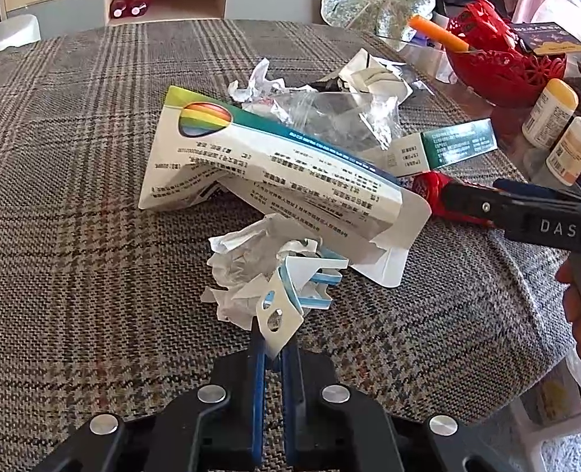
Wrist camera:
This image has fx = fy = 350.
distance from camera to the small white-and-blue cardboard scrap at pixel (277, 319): 115 millimeters
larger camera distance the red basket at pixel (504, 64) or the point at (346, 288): the red basket at pixel (504, 64)
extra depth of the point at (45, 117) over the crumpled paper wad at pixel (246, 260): 85 millimeters
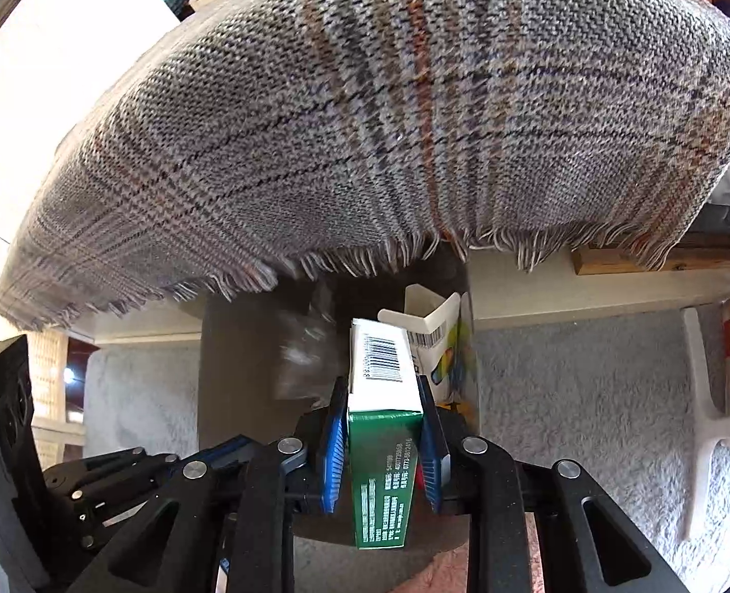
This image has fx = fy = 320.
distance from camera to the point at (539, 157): 95 millimeters
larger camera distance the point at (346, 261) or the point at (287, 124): the point at (346, 261)
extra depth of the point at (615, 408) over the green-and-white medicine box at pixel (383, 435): 192 millimeters
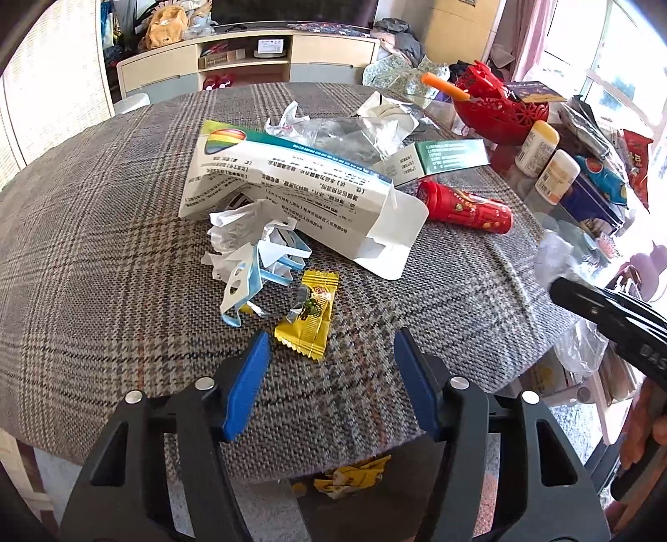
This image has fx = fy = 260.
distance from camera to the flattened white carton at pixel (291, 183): 116 millimeters
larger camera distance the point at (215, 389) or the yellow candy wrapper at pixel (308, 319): the yellow candy wrapper at pixel (308, 319)
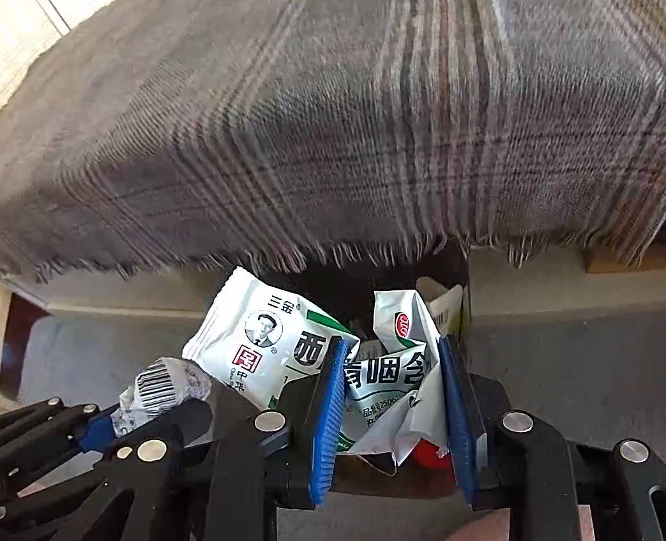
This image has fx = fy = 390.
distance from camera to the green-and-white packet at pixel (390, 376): 111 millimeters
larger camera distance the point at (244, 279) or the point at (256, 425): the point at (244, 279)
